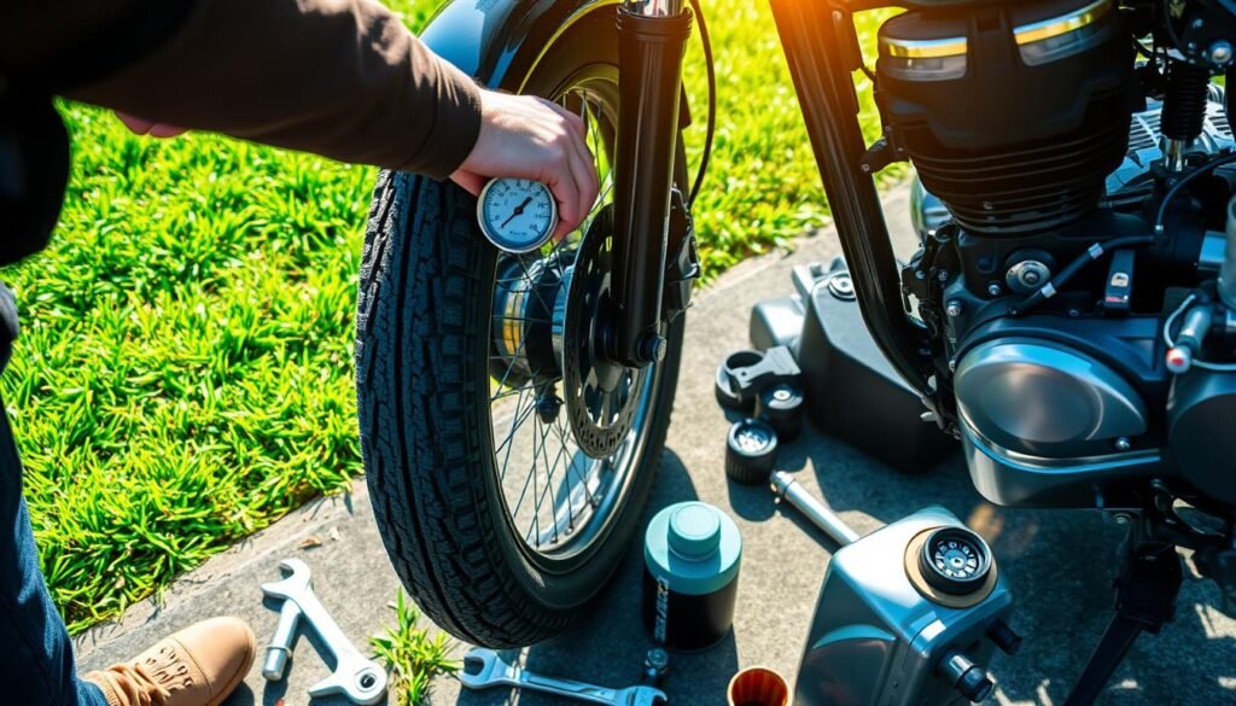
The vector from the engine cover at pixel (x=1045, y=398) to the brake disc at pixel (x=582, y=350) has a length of 0.4 m.
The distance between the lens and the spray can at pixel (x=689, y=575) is 1.7 m.
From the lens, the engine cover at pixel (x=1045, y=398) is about 1.5 m away.
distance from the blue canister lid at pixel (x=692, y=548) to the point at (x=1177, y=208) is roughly 0.6 m
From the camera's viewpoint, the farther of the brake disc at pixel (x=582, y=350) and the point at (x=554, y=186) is the brake disc at pixel (x=582, y=350).
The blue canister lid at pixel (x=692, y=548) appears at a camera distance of 1.7 m.
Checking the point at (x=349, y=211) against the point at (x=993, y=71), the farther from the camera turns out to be the point at (x=349, y=211).
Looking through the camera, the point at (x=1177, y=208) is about 1.5 m away.
